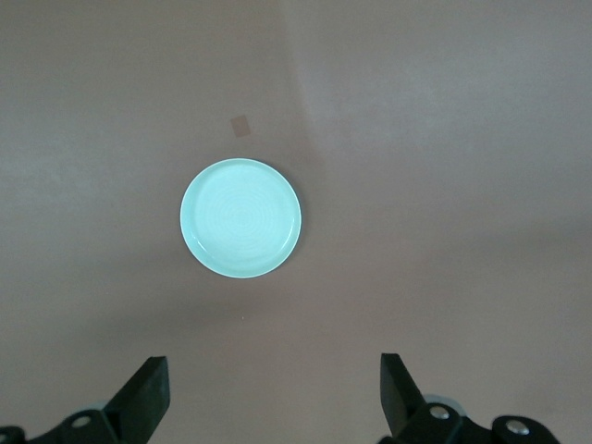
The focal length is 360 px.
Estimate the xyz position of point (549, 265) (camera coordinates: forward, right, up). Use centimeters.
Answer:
(58.3, 41.2, -6.6)

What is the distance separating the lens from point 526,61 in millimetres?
534

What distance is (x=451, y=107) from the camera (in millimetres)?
543

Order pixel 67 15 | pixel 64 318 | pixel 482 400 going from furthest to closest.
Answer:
pixel 482 400 → pixel 64 318 → pixel 67 15

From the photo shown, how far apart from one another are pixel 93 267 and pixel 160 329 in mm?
146

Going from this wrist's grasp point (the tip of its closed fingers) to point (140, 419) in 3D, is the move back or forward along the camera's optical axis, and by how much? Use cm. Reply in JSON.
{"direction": "back", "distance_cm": 4.1}

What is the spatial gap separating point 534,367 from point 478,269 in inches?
8.18

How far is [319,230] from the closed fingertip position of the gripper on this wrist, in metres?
0.410

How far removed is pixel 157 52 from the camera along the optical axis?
0.522 m

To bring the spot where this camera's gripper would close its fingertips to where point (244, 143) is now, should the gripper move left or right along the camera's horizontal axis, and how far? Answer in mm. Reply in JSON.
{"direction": "left", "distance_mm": 72}

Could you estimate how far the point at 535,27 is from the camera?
527mm

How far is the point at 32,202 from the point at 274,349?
1.465ft

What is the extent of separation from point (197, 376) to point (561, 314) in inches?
24.49

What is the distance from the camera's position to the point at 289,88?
0.534 meters

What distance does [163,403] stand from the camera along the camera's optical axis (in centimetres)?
14.4

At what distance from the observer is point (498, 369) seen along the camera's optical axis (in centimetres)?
61.1

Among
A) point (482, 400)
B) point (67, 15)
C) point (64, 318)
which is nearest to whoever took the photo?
point (67, 15)

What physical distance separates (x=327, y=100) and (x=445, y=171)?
213 millimetres

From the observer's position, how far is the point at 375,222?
1.862 feet

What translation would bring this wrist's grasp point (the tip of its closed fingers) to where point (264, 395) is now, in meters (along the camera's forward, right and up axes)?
(0.445, -0.049, -0.227)

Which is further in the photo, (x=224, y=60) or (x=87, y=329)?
(x=87, y=329)

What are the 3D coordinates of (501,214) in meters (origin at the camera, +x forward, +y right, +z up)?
(0.568, 0.324, 0.019)

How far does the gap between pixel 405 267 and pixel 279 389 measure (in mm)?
296

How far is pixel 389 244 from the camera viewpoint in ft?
1.882

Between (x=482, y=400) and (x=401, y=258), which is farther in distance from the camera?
(x=482, y=400)

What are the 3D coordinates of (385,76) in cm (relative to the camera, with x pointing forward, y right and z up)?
(53.4, 12.9, 22.4)
